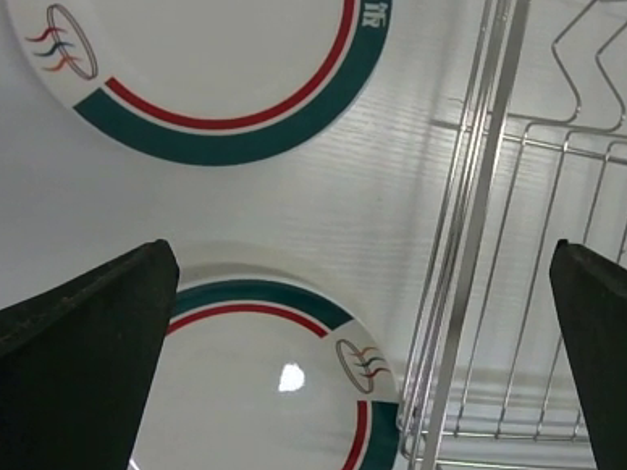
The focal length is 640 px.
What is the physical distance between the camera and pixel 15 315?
0.348 feet

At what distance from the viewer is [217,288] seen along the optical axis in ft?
1.228

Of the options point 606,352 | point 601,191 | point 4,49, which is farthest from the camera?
point 601,191

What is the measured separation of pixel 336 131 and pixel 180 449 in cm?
21.2

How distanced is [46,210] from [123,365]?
10.33 inches

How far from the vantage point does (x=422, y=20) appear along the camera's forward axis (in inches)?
14.46

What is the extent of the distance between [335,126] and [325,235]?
0.216ft

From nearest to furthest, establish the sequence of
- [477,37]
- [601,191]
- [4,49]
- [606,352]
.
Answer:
[606,352]
[4,49]
[477,37]
[601,191]

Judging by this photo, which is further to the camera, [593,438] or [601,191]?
[601,191]

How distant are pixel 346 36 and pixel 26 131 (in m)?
0.180

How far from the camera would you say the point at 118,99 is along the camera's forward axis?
346 millimetres

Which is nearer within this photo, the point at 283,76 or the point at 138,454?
the point at 283,76

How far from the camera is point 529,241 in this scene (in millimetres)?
410

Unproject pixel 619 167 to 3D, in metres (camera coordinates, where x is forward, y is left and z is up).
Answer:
(0.408, -0.208, 0.045)

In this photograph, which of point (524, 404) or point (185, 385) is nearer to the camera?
point (185, 385)

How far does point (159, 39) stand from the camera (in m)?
0.347

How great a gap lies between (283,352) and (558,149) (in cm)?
21.8

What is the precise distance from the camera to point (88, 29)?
339 millimetres

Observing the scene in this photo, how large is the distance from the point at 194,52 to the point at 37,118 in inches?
3.53

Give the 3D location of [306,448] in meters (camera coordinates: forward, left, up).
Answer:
(0.413, 0.003, -0.133)

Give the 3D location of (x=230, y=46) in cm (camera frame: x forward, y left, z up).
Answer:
(35.3, 4.6, 10.6)

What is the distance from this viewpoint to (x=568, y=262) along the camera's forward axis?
131 millimetres

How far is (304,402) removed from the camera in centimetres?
40.6
